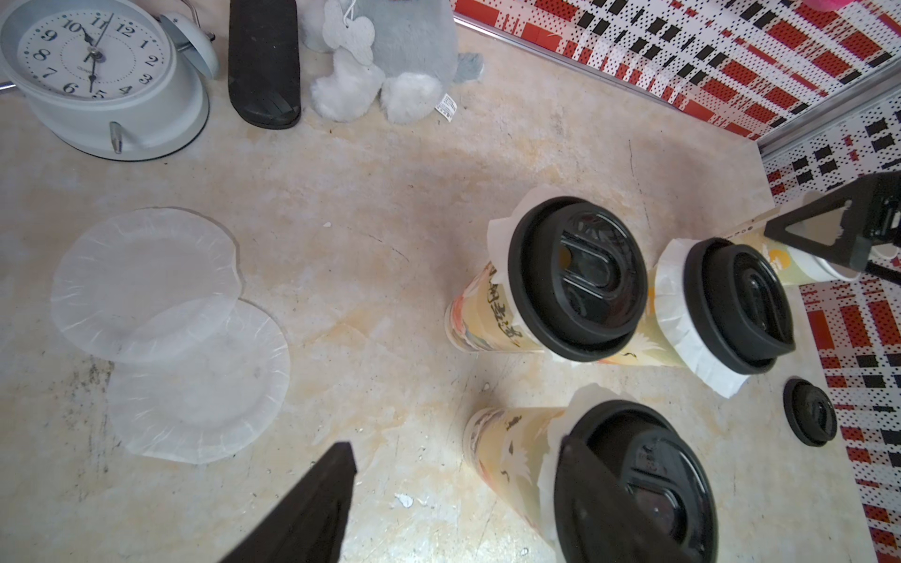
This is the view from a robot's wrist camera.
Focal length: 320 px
Prompt: The black lid at (577, 262) won't move. To reach it, does the cup at (511, 438) go up or down in the image?
Response: up

Prompt: The white alarm clock at (101, 71): which way does the cup at (511, 438) have to move to get there, right or left?
Response: left

Prompt: Which sideways move, left or right, gets the gripper away from the black lid at (577, 262)?
Response: left

Prompt: Toward the black lid at (577, 262) in the image: is the white alarm clock at (101, 71) moved up or down?
Response: down

